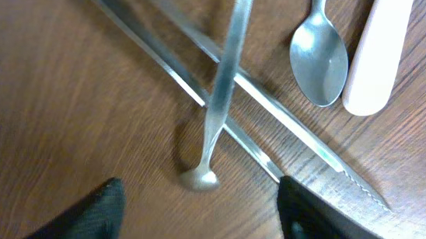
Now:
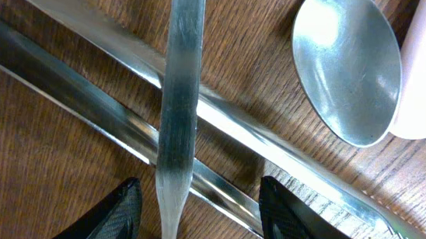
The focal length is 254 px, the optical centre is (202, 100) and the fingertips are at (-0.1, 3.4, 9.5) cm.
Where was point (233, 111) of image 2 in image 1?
[256, 85]
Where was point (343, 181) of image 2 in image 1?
[321, 142]
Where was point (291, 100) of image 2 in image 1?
[288, 84]
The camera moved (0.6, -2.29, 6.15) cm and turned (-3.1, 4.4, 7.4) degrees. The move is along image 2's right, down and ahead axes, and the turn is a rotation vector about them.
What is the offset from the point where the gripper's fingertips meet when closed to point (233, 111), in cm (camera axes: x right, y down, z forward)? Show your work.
Same point in image 1: (256, 85)
Lens distortion: small
Without the rotation = (256, 85) rotated by (3.1, -4.4, -7.4) degrees = (233, 66)
Shift in y = 66 − 111 = -45 px
Pixels from centre = 66 − 100 = -34 px
Depth = (focal length × move down − pixels from centre × move ahead) / shift = (254 × (-2.29) − (-34) × 6.15) / (-45) = (-581.66 − (-209.1)) / (-45) = -372.56 / (-45) = 8.3 cm
Right of the camera = (x − centre x) × depth / focal length = (233 − 202) × 8.3 / 254 = 1.0 cm
Down from the camera = (y − centre y) × depth / focal length = (111 − 100) × 8.3 / 254 = 0.4 cm
Offset = (right, down, depth) − fingertips = (1.0, 0.4, 8.3) − (-0.1, 3.4, 9.5) = (1.1, -3.0, -1.2) cm
Between the fingers? no
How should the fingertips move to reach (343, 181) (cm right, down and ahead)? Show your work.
Same point in image 1: (321, 142)
Lens distortion: small
Without the rotation = (321, 142) rotated by (3.1, -4.4, -7.4) degrees = (301, 113)
Shift in y = 113 − 181 = -68 px
Pixels from centre = 113 − 100 = 13 px
Depth = (focal length × move down − pixels from centre × move ahead) / shift = (254 × (-2.29) − 13 × 6.15) / (-68) = (-581.66 − 79.95) / (-68) = -661.61 / (-68) = 9.7 cm
Right of the camera = (x − centre x) × depth / focal length = (343 − 202) × 9.7 / 254 = 5.4 cm
Down from the camera = (y − centre y) × depth / focal length = (181 − 100) × 9.7 / 254 = 3.1 cm
Offset = (right, down, depth) − fingertips = (5.4, 3.1, 9.7) − (-0.1, 3.4, 9.5) = (5.5, -0.3, 0.2) cm
Between the fingers? no
